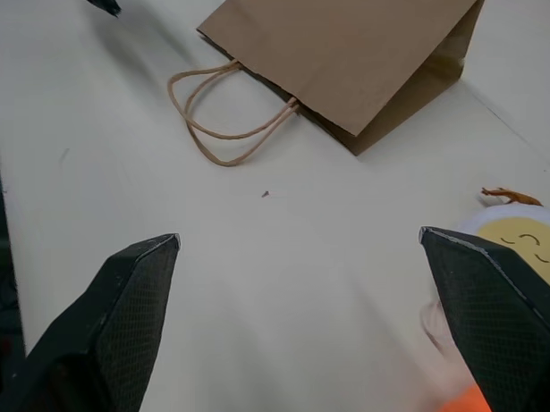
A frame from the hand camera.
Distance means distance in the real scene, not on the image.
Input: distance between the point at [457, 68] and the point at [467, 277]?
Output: 11.9 inches.
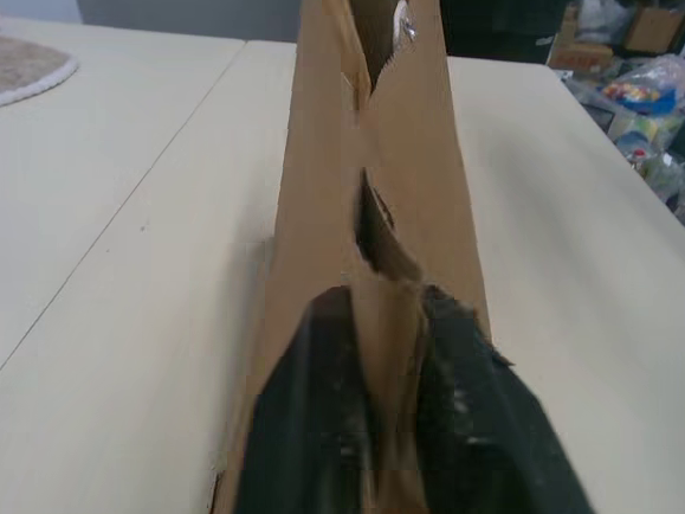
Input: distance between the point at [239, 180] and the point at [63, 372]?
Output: 7.0 inches.
